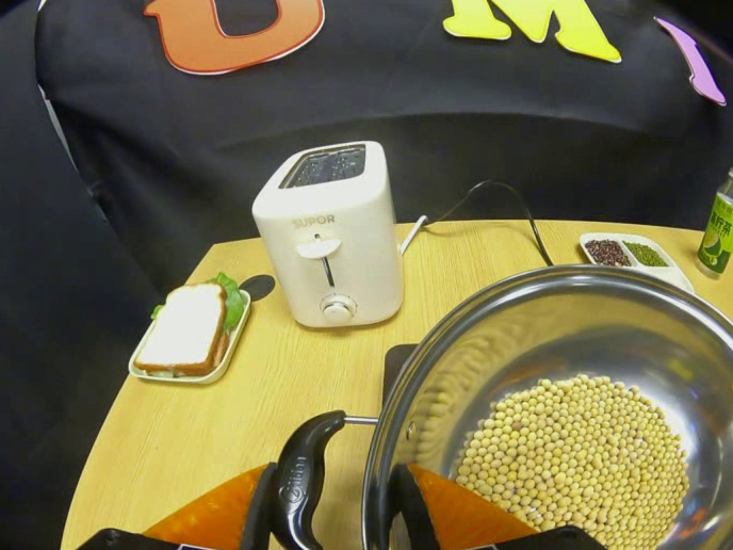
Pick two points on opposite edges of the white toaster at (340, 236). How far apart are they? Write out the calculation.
True span ~ 11.4 cm
Edges: (265, 249), (395, 227)
Span in pixels = sqrt((395 - 265)**2 + (249 - 227)**2) = 132 px
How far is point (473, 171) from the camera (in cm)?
47.6
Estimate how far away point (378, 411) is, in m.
0.278
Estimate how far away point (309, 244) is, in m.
0.266
